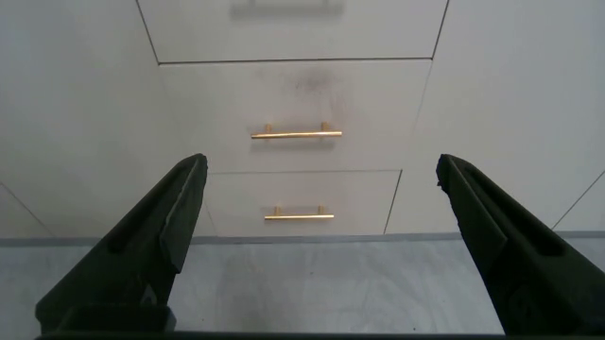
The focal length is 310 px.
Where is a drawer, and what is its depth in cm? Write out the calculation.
Location: (211, 29)
Endpoints: (148, 31), (439, 31)
Apparent span = 439 - 148 = 291 px
Real span ~ 36.1 cm
Distance = focal length * real span / apparent span = 310 * 36.1 / 291 = 38.5 cm
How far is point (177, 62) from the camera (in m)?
0.412
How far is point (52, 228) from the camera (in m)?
0.649
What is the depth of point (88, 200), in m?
0.591
